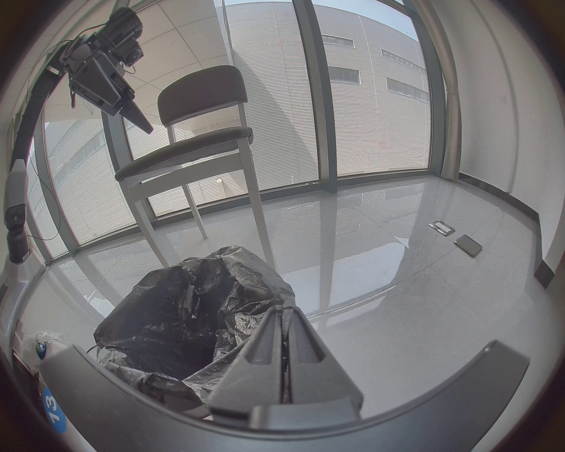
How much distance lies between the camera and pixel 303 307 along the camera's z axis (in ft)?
1.138

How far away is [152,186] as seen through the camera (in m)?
0.314

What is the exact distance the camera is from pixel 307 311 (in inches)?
13.25

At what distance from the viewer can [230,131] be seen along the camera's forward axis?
0.935 ft
